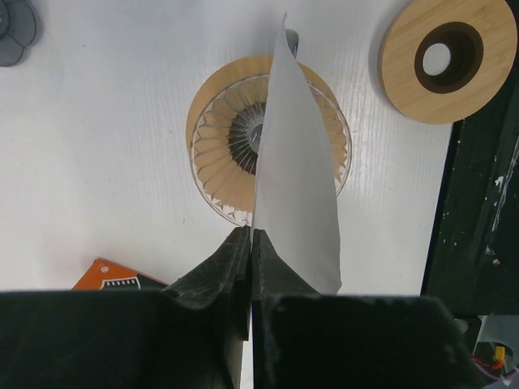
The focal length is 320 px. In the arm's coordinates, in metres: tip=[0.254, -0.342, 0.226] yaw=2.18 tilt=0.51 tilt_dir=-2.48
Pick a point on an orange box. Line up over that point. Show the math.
Orange box: at (105, 275)
Where the gripper would land: (266, 140)
Error right in the picture ~ -0.195 m
Error up in the picture ~ -0.161 m
Picture right, in the arm's axes = (cos(yaw), sin(yaw)) = (cos(2.18), sin(2.18)) = (-0.572, 0.820)
Picture up, in the arm's axes = (-sin(yaw), cos(yaw)) = (-0.820, -0.572)
Move = error right * picture right + error up * picture up = -0.195 * (-0.572, 0.820) + (-0.161) * (-0.820, -0.572) = (0.244, -0.068) m
Goal = tip + move = (0.254, -0.342) + (0.244, -0.068) = (0.498, -0.410) m
Length of the move = sqrt(0.244**2 + (-0.068)**2) = 0.253 m
Lined up already (within 0.02 m)? 0.253 >= 0.02, so no
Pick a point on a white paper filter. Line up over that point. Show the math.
White paper filter: at (296, 200)
Where the gripper would land: (266, 140)
Error right in the picture ~ 0.019 m
Error up in the picture ~ 0.018 m (measured in the arm's xy plane; from this camera angle, the point appears below the landing spot)
Picture right, in the arm's axes = (cos(yaw), sin(yaw)) = (cos(2.18), sin(2.18)) = (-0.572, 0.820)
Picture up, in the arm's axes = (-sin(yaw), cos(yaw)) = (-0.820, -0.572)
Move = error right * picture right + error up * picture up = 0.019 * (-0.572, 0.820) + 0.018 * (-0.820, -0.572) = (-0.026, 0.005) m
Goal = tip + move = (0.254, -0.342) + (-0.026, 0.005) = (0.228, -0.337) m
Length of the move = sqrt((-0.026)**2 + 0.005**2) = 0.026 m
Lined up already (within 0.02 m)? 0.026 >= 0.02, so no
